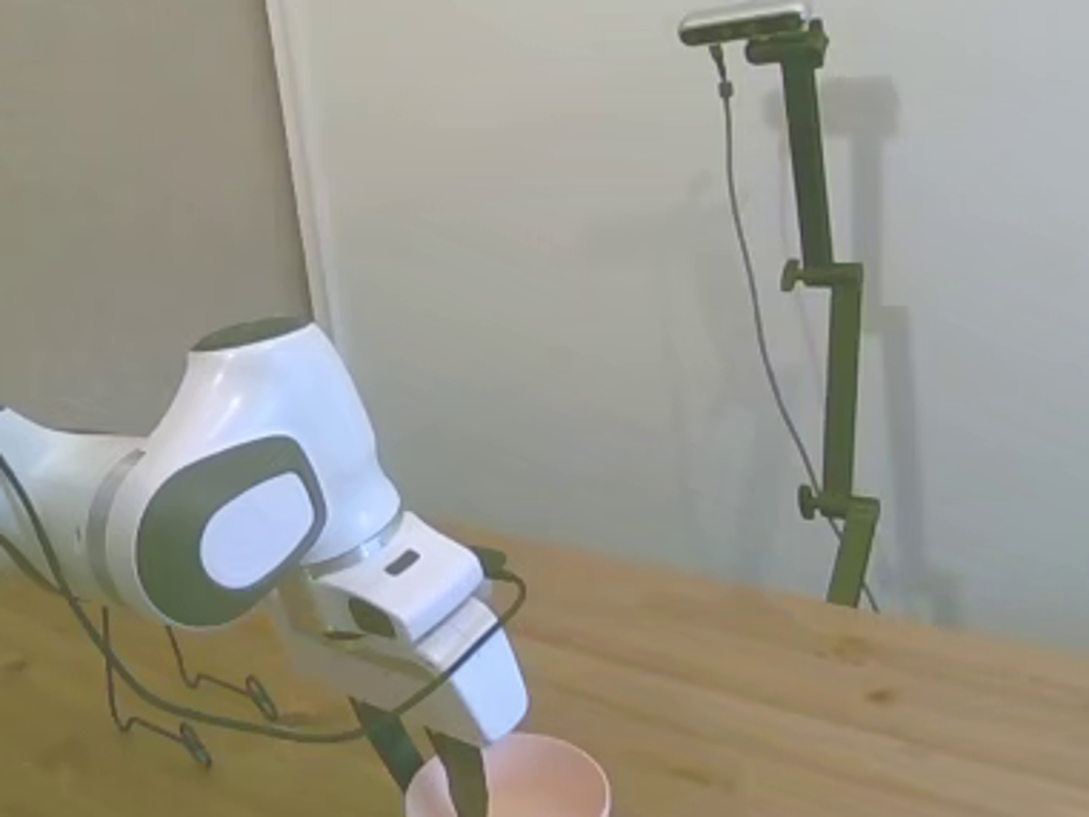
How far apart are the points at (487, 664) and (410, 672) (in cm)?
5.4
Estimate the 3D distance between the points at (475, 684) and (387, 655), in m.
0.07
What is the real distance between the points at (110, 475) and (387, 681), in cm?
21.4
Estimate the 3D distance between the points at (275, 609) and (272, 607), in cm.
0.3
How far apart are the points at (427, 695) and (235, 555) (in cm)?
16.1
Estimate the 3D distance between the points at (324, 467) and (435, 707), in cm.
15.5
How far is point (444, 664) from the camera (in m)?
0.60
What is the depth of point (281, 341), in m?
0.60
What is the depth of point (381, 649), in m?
0.66
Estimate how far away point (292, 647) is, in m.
0.74
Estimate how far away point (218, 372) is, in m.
0.59
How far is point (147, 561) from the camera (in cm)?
53.9
